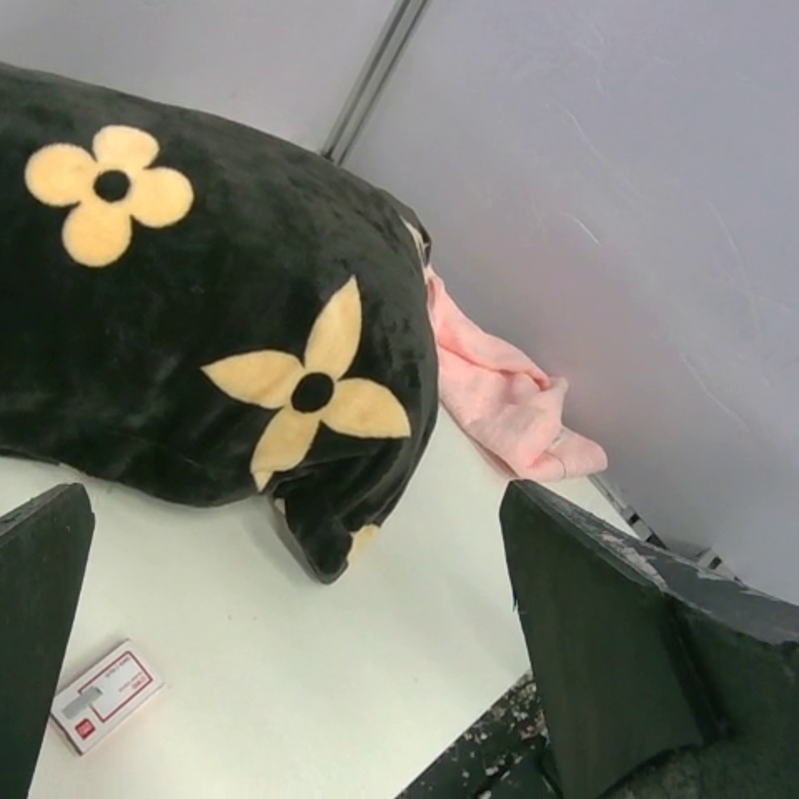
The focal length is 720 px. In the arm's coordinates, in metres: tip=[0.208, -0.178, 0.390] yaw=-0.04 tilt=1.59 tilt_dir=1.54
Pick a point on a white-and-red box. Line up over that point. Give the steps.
White-and-red box: pixel (119, 683)
Spot straight below the gripper: below the image
Error right in the image: about 0.023 m
Error up in the image: about 0.086 m
Image right, in the arm's axes = (cos(yaw), sin(yaw)) = (cos(-0.04), sin(-0.04)) = (0.999, -0.040)
Image up, in the arm's axes = (-sin(yaw), cos(yaw)) = (0.040, 0.999)
Move = error right * image right + error up * image up = 0.023 * (0.999, -0.040) + 0.086 * (0.040, 0.999) = (0.026, 0.085) m
Goal = tip + move = (0.208, -0.178) + (0.026, 0.085) = (0.234, -0.093) m
Distance to move = sqrt(0.026^2 + 0.085^2) = 0.089 m
Already lined up (within 0.02 m)? 0.089 >= 0.02, so no
